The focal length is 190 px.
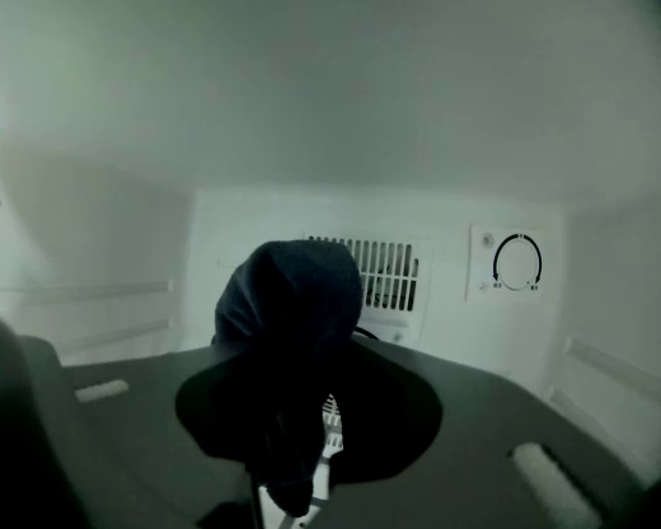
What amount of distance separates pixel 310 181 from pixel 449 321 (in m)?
0.140

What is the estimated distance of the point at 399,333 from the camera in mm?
130

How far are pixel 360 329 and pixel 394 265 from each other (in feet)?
0.165

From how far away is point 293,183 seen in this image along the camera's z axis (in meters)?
0.135

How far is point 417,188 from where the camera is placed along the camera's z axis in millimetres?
118

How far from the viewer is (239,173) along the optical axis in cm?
12.3

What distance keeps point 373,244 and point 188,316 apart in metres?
0.197

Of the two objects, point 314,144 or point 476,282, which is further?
point 476,282

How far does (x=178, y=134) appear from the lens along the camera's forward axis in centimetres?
6.6

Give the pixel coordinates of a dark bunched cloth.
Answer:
(287, 300)

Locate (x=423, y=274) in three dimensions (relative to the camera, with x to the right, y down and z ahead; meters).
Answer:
(0.064, 0.007, 0.126)

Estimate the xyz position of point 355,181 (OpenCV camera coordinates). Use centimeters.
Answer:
(1.7, -5.6, 12.2)

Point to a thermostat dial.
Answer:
(516, 265)

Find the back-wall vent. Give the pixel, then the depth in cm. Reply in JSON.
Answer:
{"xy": [393, 275], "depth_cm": 13.1}

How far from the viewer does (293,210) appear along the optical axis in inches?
5.65

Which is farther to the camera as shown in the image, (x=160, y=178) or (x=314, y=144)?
(x=160, y=178)

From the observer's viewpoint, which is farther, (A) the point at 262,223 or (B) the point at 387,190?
(A) the point at 262,223

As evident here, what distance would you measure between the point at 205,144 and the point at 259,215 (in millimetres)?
76

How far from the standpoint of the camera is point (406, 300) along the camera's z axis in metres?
0.130

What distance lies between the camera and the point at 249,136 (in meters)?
0.075
